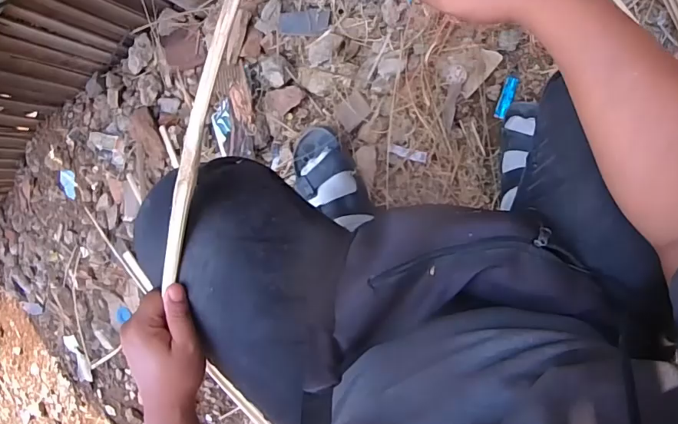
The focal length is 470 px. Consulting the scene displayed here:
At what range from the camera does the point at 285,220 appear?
441 millimetres

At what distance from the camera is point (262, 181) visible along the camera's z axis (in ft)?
1.459

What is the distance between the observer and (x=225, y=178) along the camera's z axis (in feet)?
1.386

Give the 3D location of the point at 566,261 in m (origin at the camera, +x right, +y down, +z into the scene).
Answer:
(0.184, 0.047, 0.358)

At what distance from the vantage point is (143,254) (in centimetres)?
44.3

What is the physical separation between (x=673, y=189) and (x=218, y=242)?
0.360 metres

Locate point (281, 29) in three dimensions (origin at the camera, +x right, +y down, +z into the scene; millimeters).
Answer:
(-104, -305, 760)

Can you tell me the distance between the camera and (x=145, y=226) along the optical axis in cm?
43.0

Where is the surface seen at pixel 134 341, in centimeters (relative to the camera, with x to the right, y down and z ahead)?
(-18.8, 12.4, 39.3)

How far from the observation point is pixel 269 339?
1.362 ft

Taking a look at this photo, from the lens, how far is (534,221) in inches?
14.50

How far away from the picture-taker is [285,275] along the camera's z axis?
1.368 ft

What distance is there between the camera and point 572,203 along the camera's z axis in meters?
0.370

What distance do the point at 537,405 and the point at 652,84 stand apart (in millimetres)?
215
